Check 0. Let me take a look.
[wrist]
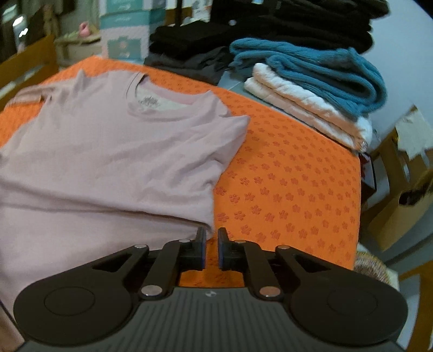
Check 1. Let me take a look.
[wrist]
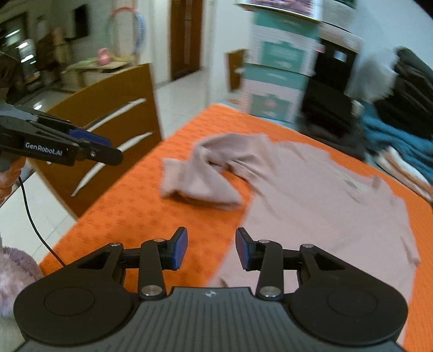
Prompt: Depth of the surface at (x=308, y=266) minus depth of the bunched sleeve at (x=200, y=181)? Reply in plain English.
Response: -8.5 inches.

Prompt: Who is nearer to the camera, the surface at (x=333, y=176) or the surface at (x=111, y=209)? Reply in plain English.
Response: Should be the surface at (x=111, y=209).

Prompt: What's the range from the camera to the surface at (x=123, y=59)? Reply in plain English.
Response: About 86.6 inches from the camera.

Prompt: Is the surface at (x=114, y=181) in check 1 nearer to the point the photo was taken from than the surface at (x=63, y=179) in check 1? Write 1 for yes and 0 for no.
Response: 0

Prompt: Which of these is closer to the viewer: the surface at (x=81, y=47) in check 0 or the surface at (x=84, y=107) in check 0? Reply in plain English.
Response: The surface at (x=84, y=107) in check 0 sits closer.

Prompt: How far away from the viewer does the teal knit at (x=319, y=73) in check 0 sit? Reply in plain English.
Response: Roughly 11.3 inches.

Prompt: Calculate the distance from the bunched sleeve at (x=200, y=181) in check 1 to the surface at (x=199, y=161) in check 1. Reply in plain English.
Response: Just about 1.1 inches.

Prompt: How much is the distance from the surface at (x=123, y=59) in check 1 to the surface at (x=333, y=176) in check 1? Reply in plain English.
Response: roughly 114.5 inches

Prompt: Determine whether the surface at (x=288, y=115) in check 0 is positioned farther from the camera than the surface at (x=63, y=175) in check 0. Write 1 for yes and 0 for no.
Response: 1

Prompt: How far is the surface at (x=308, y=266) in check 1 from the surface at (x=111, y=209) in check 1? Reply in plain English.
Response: My estimate is 11.1 inches.

